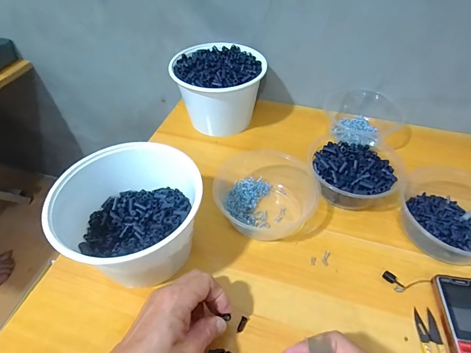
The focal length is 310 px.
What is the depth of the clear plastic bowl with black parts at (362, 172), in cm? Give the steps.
Edge pixels: (313, 171), (403, 171)
Real span ≈ 13.9 cm
Apparent span = 403 − 313 = 90 px
Distance from the camera = focal length × real span ÷ apparent span = 310 × 13.9 ÷ 90 = 47.9 cm
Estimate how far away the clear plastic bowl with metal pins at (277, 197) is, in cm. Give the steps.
Edge pixels: (212, 194), (320, 194)
Real span ≈ 16.1 cm
Apparent span = 320 − 212 = 108 px
Distance from the camera = focal length × real span ÷ apparent span = 310 × 16.1 ÷ 108 = 46.2 cm
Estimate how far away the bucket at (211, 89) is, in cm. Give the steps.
Edge pixels: (167, 69), (267, 69)
Real span ≈ 18.8 cm
Apparent span = 267 − 167 = 100 px
Distance from the camera = focal length × real span ÷ apparent span = 310 × 18.8 ÷ 100 = 58.3 cm
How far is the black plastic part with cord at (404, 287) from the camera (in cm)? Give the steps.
Edge pixels: (383, 272), (429, 282)
Real span ≈ 5.9 cm
Apparent span = √((429 − 383)² + (282 − 272)²) = 47 px
Distance from the camera = focal length × real span ÷ apparent span = 310 × 5.9 ÷ 47 = 38.9 cm
